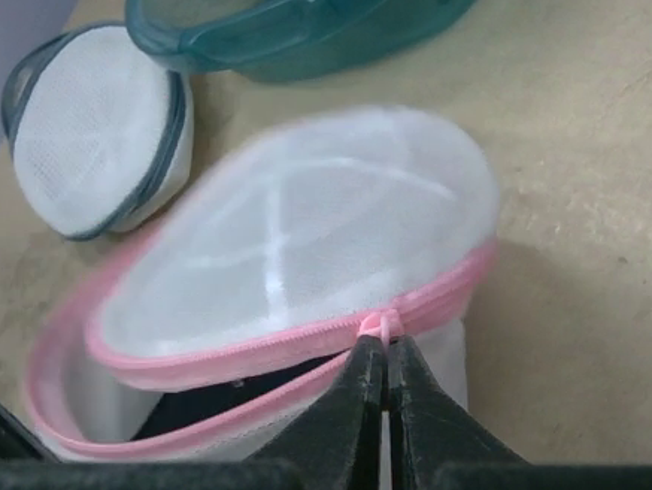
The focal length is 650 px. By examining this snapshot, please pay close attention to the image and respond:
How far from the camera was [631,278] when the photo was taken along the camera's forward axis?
0.26m

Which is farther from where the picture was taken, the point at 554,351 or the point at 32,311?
the point at 32,311

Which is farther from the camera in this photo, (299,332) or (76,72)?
(76,72)

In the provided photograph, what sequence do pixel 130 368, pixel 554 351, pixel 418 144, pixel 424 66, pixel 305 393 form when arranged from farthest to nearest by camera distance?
pixel 424 66
pixel 554 351
pixel 418 144
pixel 130 368
pixel 305 393

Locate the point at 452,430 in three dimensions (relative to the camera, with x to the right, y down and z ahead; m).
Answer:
(0.018, 0.026, 0.087)

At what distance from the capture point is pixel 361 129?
0.22 metres

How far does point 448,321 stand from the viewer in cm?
16.5

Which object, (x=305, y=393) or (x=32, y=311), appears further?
(x=32, y=311)

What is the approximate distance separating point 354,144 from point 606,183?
0.426 ft

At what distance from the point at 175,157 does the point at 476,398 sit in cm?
26.4

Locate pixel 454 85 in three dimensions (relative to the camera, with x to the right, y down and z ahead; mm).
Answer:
(71, -86, 353)

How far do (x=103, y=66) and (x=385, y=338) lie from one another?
1.387 ft

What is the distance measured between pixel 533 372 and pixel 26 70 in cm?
44.8

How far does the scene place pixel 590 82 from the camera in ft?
0.99

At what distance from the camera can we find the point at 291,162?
21.1cm

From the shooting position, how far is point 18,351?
523 mm

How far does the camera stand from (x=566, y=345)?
261mm

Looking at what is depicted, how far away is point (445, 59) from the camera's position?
1.200 feet

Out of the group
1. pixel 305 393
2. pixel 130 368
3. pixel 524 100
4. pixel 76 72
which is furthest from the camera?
pixel 76 72

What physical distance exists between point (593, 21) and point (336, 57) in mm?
149

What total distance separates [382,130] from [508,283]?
0.11m

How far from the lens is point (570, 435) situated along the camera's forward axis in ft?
0.81

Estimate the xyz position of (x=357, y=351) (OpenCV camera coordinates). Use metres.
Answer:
(0.006, 0.021, 0.129)
